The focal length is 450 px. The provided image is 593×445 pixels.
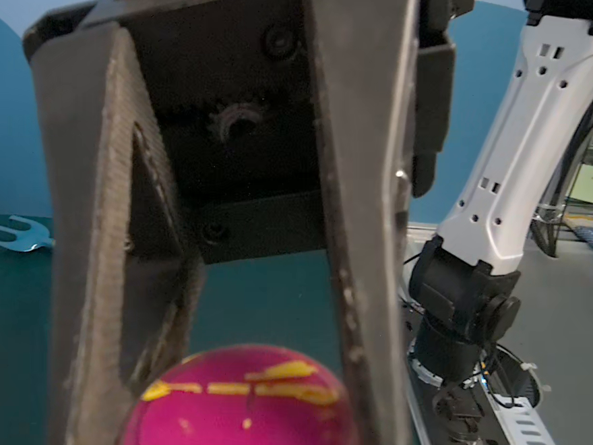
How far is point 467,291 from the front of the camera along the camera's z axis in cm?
43.2

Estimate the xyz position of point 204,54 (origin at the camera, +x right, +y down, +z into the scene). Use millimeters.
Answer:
(-20, -33, 92)

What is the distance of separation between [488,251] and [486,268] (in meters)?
0.014

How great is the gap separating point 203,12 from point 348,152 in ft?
0.142

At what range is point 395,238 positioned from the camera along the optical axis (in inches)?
2.64

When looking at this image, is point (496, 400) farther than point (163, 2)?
Yes

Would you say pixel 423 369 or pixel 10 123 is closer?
pixel 423 369

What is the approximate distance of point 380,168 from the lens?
69 mm

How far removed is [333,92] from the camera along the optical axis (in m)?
0.073

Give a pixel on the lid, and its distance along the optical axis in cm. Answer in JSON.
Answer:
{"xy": [236, 435], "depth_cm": 6.5}

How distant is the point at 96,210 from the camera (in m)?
0.068

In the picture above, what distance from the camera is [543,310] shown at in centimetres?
65.1

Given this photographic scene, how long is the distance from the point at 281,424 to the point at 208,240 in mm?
61

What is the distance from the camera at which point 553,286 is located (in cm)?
70.3

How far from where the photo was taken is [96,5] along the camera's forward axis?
0.096 metres

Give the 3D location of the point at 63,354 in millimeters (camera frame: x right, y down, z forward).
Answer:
(-33, 17, 60)

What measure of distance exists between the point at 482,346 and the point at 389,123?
0.430 m

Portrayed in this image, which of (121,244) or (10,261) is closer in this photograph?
(121,244)
